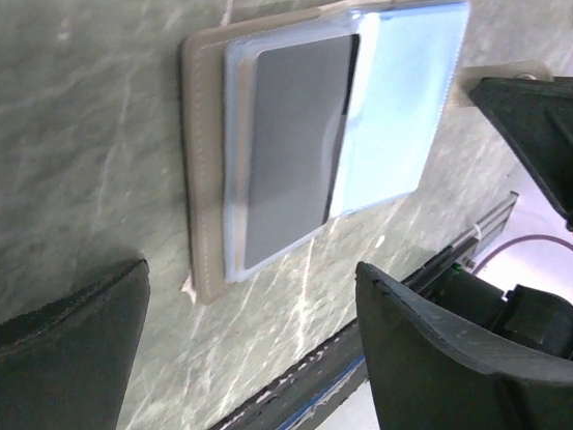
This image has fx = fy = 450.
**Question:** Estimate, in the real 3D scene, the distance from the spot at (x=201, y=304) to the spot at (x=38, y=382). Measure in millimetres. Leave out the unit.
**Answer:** 109

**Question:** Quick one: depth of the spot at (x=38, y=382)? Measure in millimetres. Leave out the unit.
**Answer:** 79

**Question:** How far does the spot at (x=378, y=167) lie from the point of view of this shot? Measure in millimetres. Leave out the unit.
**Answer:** 225

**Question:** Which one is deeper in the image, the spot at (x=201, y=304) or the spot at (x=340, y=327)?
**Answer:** spot at (x=340, y=327)

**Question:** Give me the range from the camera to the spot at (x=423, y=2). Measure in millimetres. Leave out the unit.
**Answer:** 191

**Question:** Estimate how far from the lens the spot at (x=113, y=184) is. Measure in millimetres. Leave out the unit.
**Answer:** 127

